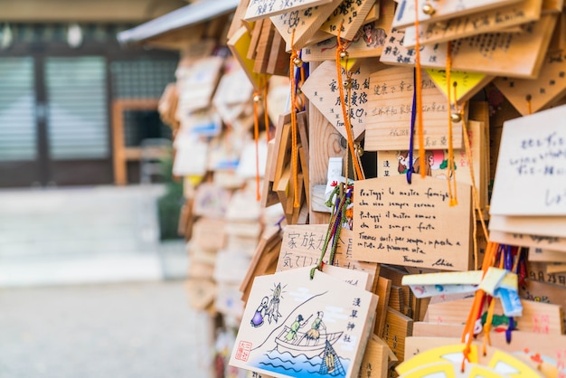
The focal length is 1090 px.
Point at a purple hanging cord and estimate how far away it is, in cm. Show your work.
Location: (412, 126)
Endpoints: (409, 183), (415, 68)
Apparent size = √((415 − 409)² + (183 − 68)²) = 115 px
Real size ≈ 10.0 cm
Distance = focal length × real size ÷ apparent size = 1090 × 10.0 ÷ 115 = 94.8 cm
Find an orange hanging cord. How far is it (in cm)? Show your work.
Location: (293, 119)
Endpoints: (293, 29), (295, 206)
Apparent size = √((295 − 293)² + (206 − 29)²) = 177 px
Real size ≈ 17.4 cm
Distance = focal length × real size ÷ apparent size = 1090 × 17.4 ÷ 177 = 107.2 cm
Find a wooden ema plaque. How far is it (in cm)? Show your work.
Location: (481, 51)
Endpoints: (380, 58), (548, 45)
Apparent size = √((548 − 380)² + (58 − 45)²) = 169 px
Real size ≈ 13.4 cm
Distance = focal length × real size ÷ apparent size = 1090 × 13.4 ÷ 169 = 86.4 cm
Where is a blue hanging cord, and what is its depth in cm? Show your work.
Location: (509, 268)
Endpoints: (508, 245), (509, 343)
Apparent size = √((509 − 508)² + (343 − 245)²) = 98 px
Real size ≈ 8.0 cm
Distance = focal length × real size ÷ apparent size = 1090 × 8.0 ÷ 98 = 89.0 cm
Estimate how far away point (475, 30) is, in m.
0.853
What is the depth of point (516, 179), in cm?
86.5
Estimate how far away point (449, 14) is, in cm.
85.1
